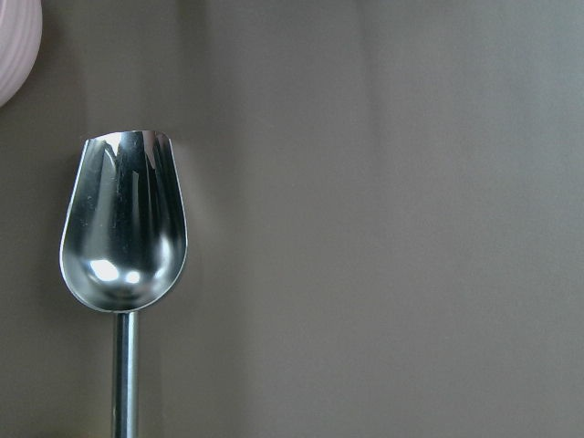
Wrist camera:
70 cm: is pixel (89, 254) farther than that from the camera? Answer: No
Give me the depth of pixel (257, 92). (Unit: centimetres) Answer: ~35.5 cm
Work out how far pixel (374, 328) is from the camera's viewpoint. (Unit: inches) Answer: ~13.9 in
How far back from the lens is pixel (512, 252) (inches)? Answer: ~13.8 in
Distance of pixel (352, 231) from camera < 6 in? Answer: No
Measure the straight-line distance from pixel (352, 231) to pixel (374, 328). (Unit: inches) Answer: ~3.3 in
